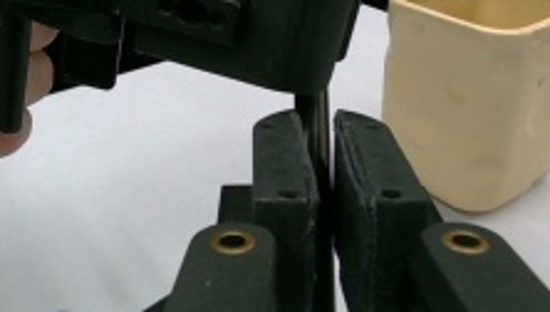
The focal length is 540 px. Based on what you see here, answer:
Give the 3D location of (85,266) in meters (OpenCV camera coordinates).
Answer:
(-0.098, 0.056, 0.279)

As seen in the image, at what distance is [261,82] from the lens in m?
0.109

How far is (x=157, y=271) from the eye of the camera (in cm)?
27.5

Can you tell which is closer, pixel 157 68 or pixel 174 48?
pixel 174 48

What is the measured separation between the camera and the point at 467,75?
254mm

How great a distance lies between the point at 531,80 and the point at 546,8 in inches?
2.54

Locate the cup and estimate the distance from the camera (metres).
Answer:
(484, 87), 0.251 metres

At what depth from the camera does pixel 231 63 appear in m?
0.109

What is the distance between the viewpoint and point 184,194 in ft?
1.073

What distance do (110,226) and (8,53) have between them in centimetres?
19.6

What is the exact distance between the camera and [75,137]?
38.6cm

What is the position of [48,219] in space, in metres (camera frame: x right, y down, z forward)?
(-0.131, 0.036, 0.310)

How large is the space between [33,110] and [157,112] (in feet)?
0.330

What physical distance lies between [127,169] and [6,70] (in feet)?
0.756

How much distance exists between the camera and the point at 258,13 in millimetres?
104

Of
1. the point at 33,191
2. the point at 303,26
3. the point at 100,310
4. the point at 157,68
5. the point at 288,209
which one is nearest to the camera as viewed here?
the point at 288,209

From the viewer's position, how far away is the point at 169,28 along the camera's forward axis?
105 millimetres

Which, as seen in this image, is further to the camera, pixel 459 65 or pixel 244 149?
pixel 244 149
